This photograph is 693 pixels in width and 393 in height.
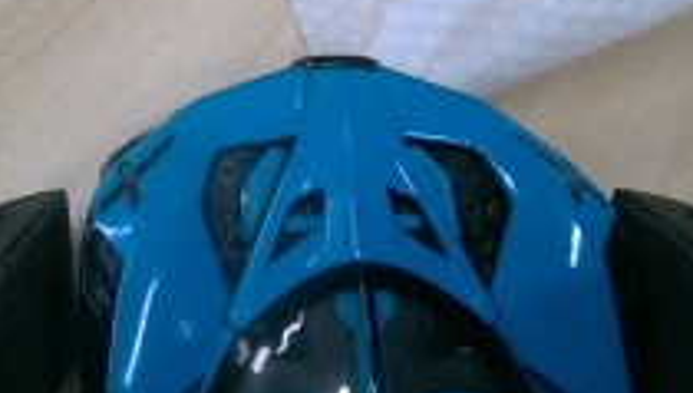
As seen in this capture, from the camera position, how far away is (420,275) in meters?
0.077

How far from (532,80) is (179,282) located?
75 mm

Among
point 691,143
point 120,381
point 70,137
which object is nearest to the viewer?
point 120,381

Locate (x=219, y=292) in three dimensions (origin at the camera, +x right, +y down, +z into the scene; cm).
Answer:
(-1.3, 1.0, 7.4)

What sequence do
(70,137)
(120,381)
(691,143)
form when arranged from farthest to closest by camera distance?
(691,143)
(70,137)
(120,381)

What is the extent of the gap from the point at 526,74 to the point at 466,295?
0.176ft

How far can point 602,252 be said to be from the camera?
84 millimetres

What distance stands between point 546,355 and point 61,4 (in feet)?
0.288

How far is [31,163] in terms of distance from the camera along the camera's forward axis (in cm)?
10.4

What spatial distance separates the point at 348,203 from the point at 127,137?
0.150 feet

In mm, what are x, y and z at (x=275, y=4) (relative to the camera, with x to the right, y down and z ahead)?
(-12, -32, 117)

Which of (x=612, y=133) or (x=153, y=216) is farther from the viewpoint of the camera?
(x=612, y=133)

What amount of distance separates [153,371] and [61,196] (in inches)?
1.12

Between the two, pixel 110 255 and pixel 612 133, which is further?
pixel 612 133

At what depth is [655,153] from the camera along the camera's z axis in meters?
0.124

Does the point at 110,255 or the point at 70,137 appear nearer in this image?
the point at 110,255

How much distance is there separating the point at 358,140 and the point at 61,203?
0.038 meters

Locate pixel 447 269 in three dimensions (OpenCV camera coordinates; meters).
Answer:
(0.010, 0.008, 0.078)

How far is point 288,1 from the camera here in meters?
0.118

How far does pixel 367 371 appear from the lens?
0.073 m

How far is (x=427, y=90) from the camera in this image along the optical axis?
87mm

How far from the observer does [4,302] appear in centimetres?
6.9

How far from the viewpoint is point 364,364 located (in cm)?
7.3
